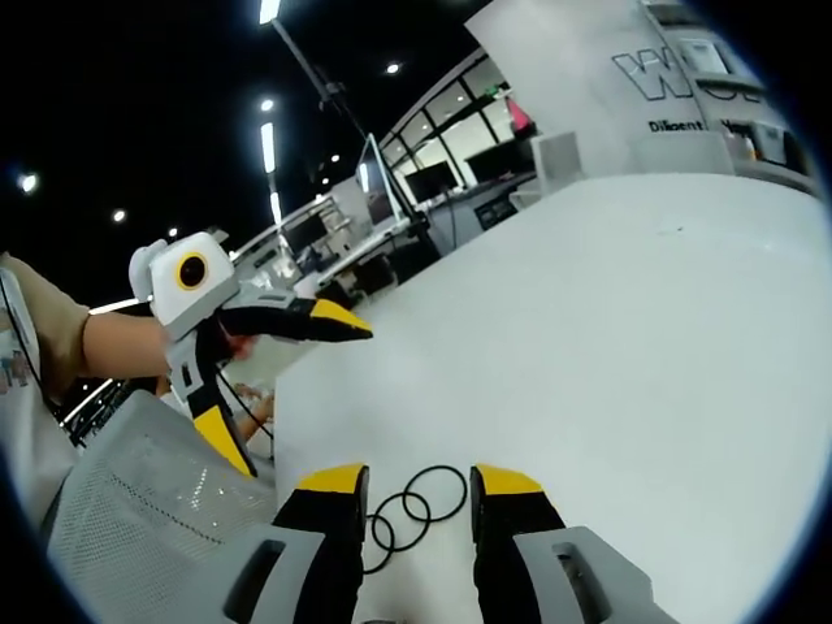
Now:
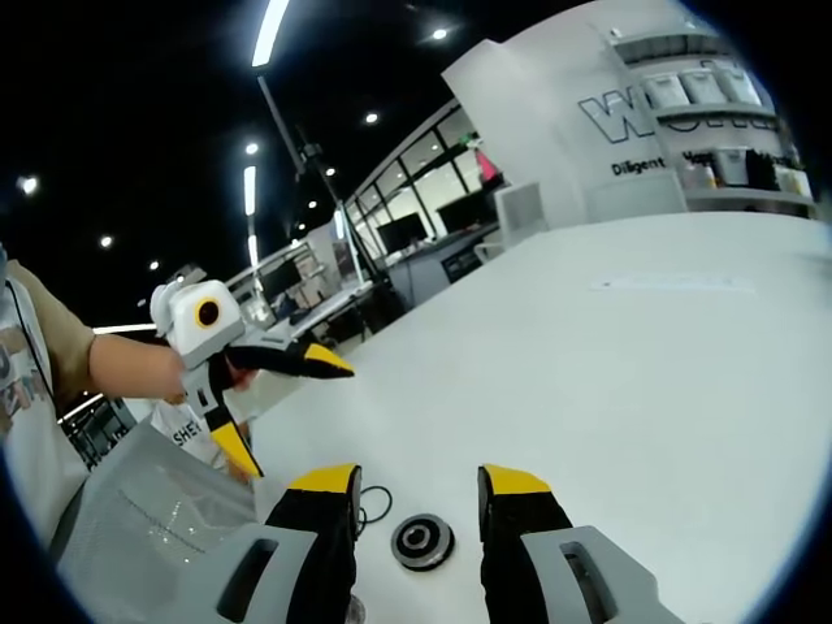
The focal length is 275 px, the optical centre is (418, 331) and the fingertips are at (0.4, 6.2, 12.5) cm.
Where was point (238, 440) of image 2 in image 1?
[224, 428]
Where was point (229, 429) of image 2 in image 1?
[214, 415]
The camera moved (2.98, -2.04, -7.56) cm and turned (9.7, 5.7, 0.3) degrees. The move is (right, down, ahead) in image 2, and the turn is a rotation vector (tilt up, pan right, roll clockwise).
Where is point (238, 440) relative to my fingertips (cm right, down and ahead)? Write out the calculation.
Same point in image 1: (224, 428)
Lens distortion: large, but it mostly cancels out here
Without the rotation = (224, 428) rotated by (-9.7, -5.7, -0.3) degrees = (161, 497)
Disparity in x = 161 - 238 = -77 px
Pixels from centre = 161 - 418 = -257 px
Depth = (focal length * move right - pixels from centre * move ahead) / disparity = (275 * 2.98 - (-257) * (-7.56)) / (-77) = (819.5 - 1942.92) / (-77) = -1123.42 / (-77) = 14.6 cm
Right of the camera ~ -12.1 cm
Down from the camera ~ 7.4 cm
From the fingertips = (right, down, depth) - fingertips = (-12.1, 7.4, 14.6) - (0.4, 6.2, 12.5) = (-12.5, 1.2, 2.1) cm
Between the fingers? no
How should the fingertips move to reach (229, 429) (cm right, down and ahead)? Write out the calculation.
Same point in image 1: (214, 415)
Lens distortion: large, but it mostly cancels out here
Without the rotation = (214, 415) rotated by (-9.7, -5.7, -0.3) degrees = (151, 481)
Disparity in x = 151 - 229 = -78 px
Pixels from centre = 151 - 418 = -267 px
Depth = (focal length * move right - pixels from centre * move ahead) / disparity = (275 * 2.98 - (-267) * (-7.56)) / (-78) = (819.5 - 2018.52) / (-78) = -1199.02 / (-78) = 15.4 cm
Right of the camera ~ -13.5 cm
Down from the camera ~ 7.0 cm
From the fingertips = (right, down, depth) - fingertips = (-13.5, 7.0, 15.4) - (0.4, 6.2, 12.5) = (-13.9, 0.8, 2.9) cm
Between the fingers? no
